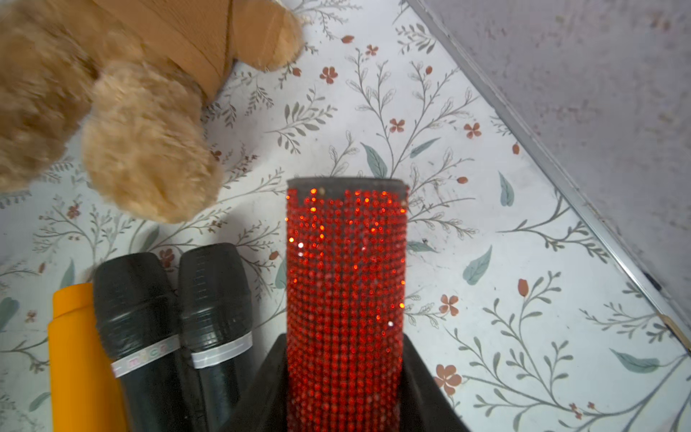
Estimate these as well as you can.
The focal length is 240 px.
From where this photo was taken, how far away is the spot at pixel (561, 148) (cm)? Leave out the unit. 22.9
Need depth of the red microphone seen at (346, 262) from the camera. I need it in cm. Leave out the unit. 6.4
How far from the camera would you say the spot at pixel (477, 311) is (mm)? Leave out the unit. 177
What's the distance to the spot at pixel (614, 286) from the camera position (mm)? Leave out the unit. 171
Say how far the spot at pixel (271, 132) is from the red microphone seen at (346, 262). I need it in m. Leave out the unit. 0.187
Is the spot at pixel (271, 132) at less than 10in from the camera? Yes.
